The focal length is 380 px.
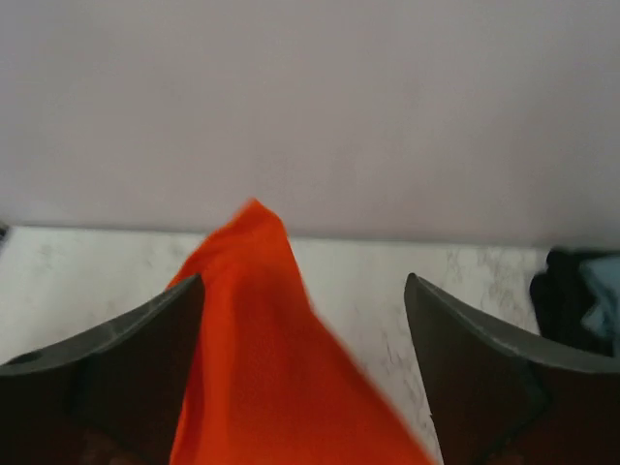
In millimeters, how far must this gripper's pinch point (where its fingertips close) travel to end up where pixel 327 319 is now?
305

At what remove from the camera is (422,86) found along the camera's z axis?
0.277 m

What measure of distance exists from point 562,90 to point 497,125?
0.049 meters

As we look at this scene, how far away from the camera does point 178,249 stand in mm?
520

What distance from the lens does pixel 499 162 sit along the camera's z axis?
13.59 inches

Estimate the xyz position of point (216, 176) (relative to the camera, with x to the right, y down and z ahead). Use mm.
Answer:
(-103, -64, 426)

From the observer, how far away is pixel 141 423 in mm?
94

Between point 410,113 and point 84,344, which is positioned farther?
point 410,113

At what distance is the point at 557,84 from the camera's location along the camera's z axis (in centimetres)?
26.2

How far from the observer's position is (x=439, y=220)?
455mm

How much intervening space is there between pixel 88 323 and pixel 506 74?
21.20 inches

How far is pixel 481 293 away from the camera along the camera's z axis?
1.398 ft

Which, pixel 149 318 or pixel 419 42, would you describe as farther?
pixel 419 42

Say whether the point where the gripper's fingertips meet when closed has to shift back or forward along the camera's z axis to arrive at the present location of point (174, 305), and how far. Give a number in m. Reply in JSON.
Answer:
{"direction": "back", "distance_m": 0.031}

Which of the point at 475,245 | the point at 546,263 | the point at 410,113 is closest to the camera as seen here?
the point at 410,113

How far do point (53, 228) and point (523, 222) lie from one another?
65.6 centimetres

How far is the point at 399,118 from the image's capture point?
310 mm

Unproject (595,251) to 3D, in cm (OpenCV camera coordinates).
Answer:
(30.2, 1.9, 39.5)

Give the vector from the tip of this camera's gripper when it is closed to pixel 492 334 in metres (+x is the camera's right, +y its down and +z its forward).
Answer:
(0.045, 0.003, -0.062)

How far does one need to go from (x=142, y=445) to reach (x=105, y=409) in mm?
24

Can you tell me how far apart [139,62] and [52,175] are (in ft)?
0.875

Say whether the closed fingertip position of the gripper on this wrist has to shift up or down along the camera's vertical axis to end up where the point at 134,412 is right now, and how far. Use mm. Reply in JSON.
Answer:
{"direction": "down", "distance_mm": 22}

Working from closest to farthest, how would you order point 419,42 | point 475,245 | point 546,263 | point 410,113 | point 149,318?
point 149,318 → point 419,42 → point 410,113 → point 546,263 → point 475,245

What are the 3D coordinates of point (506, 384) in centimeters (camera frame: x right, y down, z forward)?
(3.9, 3.0, 7.5)

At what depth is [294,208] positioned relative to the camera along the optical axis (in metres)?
0.471

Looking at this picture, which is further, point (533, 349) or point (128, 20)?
point (128, 20)

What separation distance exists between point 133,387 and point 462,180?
1.179 feet
